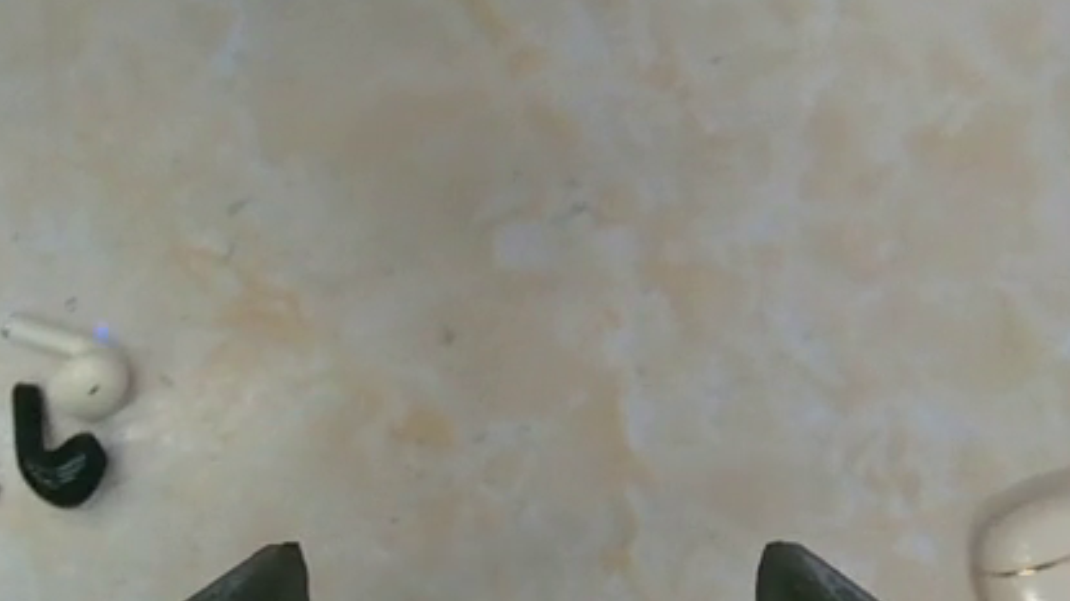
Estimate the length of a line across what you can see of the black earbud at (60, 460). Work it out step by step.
Actual size ≈ 2.5 cm
Endpoints: (13, 420), (95, 491)
Size in pixels = sqrt((95 - 13)^2 + (491 - 420)^2) = 108 px
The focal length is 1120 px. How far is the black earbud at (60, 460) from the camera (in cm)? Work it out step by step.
Depth = focal length * actual size / size in pixels = 1120 * 2.5 / 108 = 25.9 cm
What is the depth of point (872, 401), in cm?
32.0
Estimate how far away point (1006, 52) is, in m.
0.341
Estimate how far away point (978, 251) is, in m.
0.333
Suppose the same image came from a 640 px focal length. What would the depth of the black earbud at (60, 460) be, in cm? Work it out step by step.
Depth = focal length * actual size / size in pixels = 640 * 2.5 / 108 = 14.8 cm
